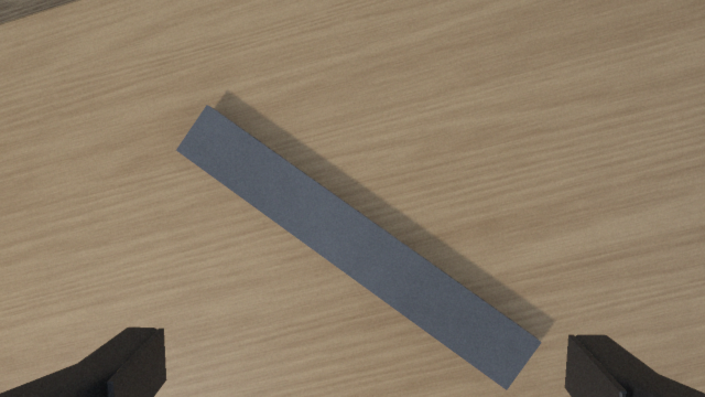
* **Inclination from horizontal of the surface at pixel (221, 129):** 0 deg
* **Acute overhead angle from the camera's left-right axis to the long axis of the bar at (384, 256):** 35 deg
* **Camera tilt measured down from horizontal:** 84 deg
